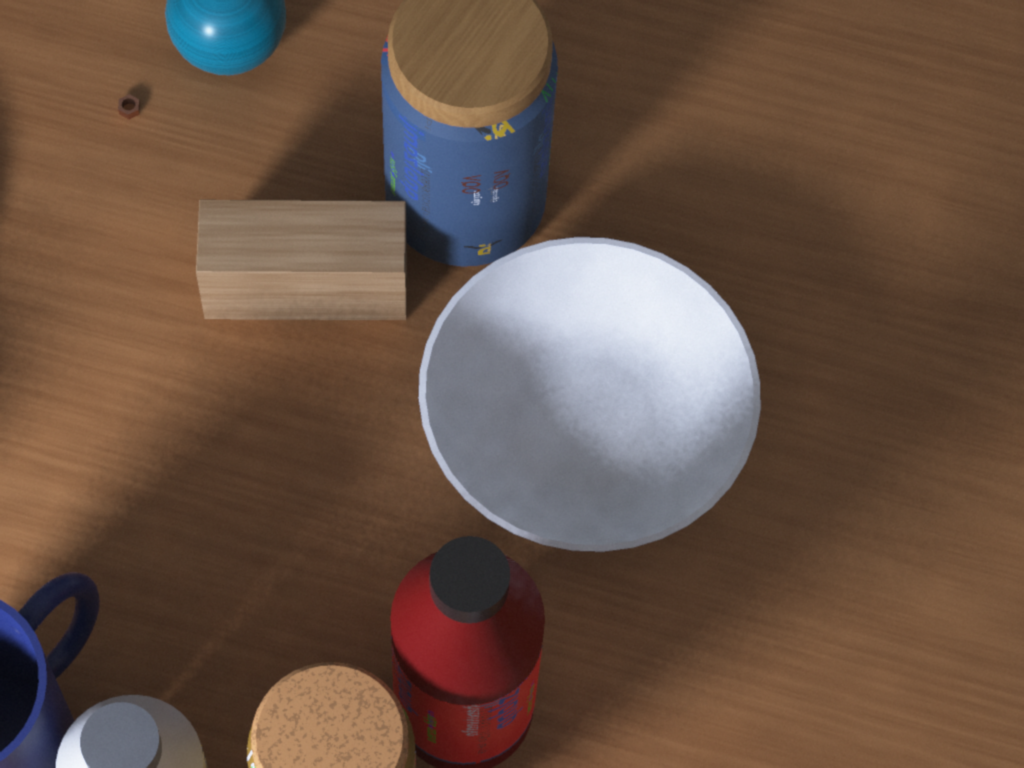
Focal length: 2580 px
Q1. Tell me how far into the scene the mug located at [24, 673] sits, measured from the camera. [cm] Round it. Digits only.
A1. 109

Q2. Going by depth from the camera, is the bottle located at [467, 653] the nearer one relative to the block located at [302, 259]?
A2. yes

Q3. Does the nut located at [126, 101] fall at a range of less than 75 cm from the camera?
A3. no

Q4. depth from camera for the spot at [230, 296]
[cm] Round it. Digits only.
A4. 116

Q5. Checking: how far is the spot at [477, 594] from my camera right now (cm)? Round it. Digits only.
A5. 95

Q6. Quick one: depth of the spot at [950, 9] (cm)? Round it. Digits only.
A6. 126

